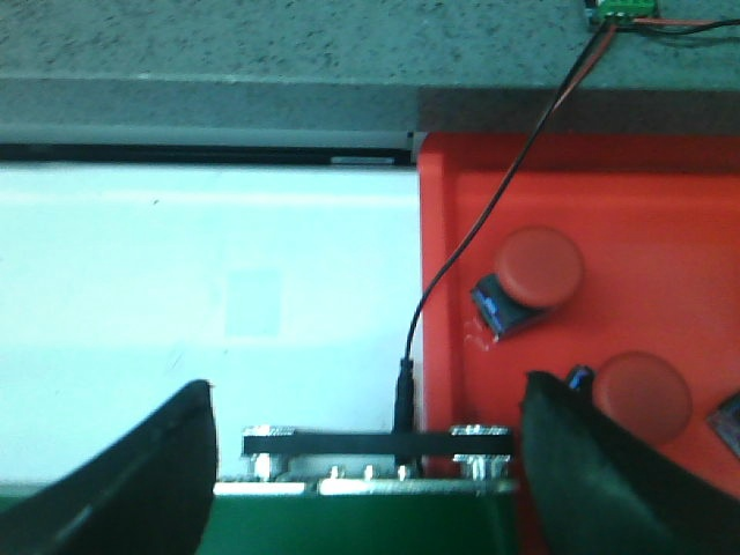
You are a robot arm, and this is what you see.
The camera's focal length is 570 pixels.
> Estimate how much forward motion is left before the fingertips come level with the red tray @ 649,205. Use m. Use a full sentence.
The along-axis distance from the fingertips to the red tray @ 649,205 works out to 0.229 m.
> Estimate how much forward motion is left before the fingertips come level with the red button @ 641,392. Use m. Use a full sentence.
The along-axis distance from the fingertips to the red button @ 641,392 works out to 0.097 m.
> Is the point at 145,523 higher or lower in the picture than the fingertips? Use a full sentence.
In the picture, the point at 145,523 appears lower than the fingertips.
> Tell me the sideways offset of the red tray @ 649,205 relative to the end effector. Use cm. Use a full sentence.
The arm's lateral step to align the jaws with the red tray @ 649,205 is 16.0 cm right.
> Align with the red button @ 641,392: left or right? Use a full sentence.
The red button @ 641,392 is positioned to the gripper's right.
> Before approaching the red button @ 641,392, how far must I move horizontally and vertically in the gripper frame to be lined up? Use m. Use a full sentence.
The sideways and vertical offset from the gripper's axis to the red button @ 641,392 is 0.104 m right and 0.056 m down.
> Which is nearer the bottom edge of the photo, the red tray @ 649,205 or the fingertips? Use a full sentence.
The fingertips are closer to the bottom edge than the red tray @ 649,205.
